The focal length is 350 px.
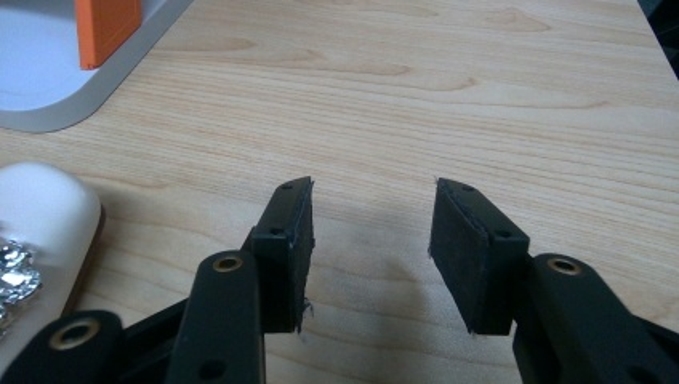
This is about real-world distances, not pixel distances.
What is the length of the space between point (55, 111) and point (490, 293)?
17.2cm

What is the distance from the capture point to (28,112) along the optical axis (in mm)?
138

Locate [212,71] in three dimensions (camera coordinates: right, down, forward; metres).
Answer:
(-0.063, -0.060, 0.174)

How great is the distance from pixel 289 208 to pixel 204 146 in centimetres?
8.1

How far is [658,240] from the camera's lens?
13.2 centimetres

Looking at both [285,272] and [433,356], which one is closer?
[285,272]

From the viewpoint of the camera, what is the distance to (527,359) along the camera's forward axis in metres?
0.07

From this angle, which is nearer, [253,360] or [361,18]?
[253,360]

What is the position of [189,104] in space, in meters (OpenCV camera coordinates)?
(-0.069, -0.040, 0.160)

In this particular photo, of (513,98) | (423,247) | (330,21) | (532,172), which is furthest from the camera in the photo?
(330,21)

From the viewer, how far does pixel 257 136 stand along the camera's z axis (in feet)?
0.50

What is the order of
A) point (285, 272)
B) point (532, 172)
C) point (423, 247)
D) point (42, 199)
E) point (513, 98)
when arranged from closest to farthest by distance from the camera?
point (285, 272) → point (42, 199) → point (423, 247) → point (532, 172) → point (513, 98)

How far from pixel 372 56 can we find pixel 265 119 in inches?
2.78

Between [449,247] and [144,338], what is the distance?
68 millimetres

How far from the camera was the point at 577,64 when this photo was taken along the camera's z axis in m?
0.19

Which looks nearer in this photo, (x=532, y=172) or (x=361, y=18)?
(x=532, y=172)

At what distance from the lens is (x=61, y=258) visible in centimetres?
9.4

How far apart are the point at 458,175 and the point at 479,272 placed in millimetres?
80

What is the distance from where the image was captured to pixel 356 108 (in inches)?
6.45

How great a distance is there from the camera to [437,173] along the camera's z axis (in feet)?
0.47

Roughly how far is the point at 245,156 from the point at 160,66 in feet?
0.25

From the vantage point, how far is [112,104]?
0.16 m

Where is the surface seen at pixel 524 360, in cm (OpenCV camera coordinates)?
(3.6, 3.3, 6.6)
